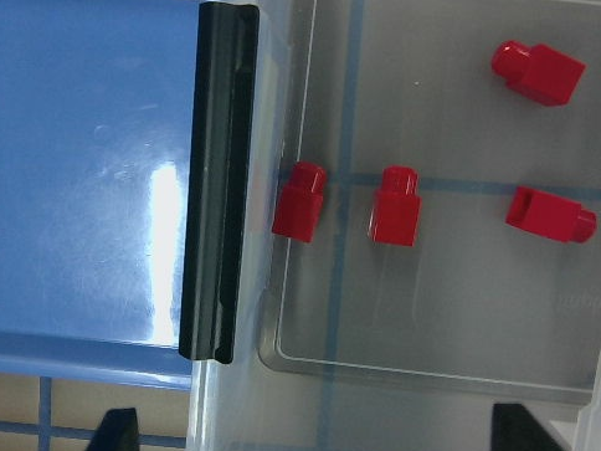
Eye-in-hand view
hand lateral shift for the blue tray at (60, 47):
18 centimeters to the left
the blue tray depth:
45 centimeters
wrist cam up-down from the gripper axis to the blue tray:
15 centimeters up
